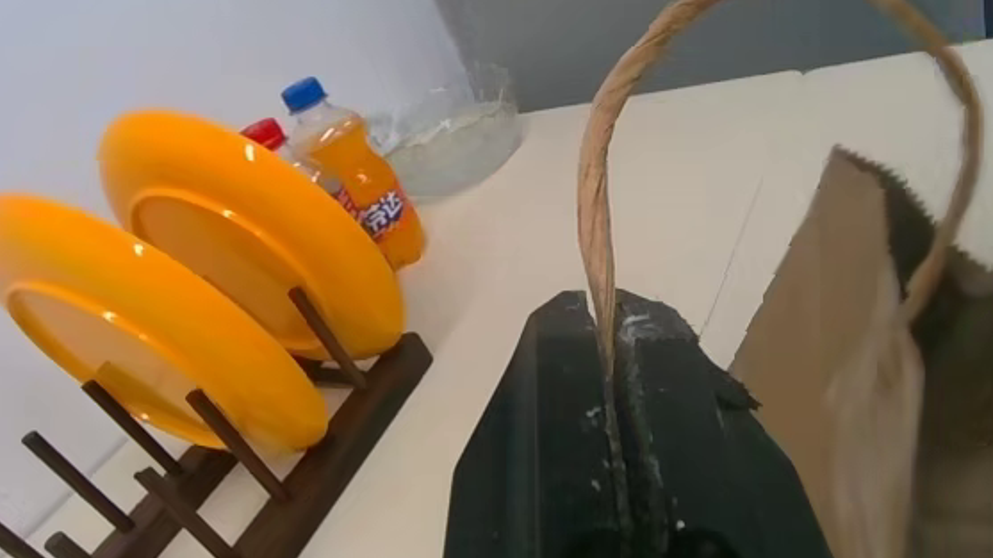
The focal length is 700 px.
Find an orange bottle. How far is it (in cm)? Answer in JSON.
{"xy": [327, 138], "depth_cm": 49.0}
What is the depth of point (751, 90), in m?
0.581
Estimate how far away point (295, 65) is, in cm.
63.7
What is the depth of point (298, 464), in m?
0.368
